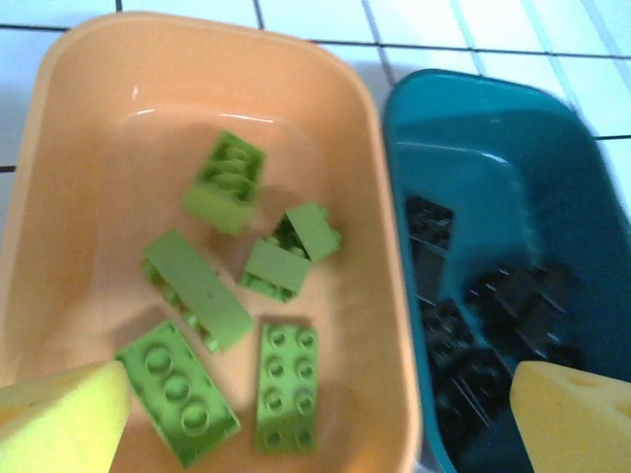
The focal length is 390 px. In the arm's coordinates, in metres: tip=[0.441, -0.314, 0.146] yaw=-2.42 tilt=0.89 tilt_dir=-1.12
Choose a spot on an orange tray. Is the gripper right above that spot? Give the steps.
Orange tray: pixel (197, 25)
Spot straight below the gripper: (242, 389)
Error right in the picture ≈ -0.045 m
Error up in the picture ≈ 0.177 m
Picture right, in the arm's axes = (cos(yaw), sin(yaw)) = (cos(-2.42), sin(-2.42)) = (-0.751, -0.661)
Picture up, in the arm's axes = (-sin(yaw), cos(yaw)) = (0.661, -0.751)
Move = error right · picture right + error up · picture up = -0.045 · (-0.751, -0.661) + 0.177 · (0.661, -0.751) = (0.151, -0.103) m
New position = tip + move = (0.441, -0.314) + (0.151, -0.103) = (0.592, -0.417) m
Length of the move = √(0.151² + (-0.103)²) = 0.183 m
Lined up (within 0.02 m)? 0.183 ≥ 0.02, so no
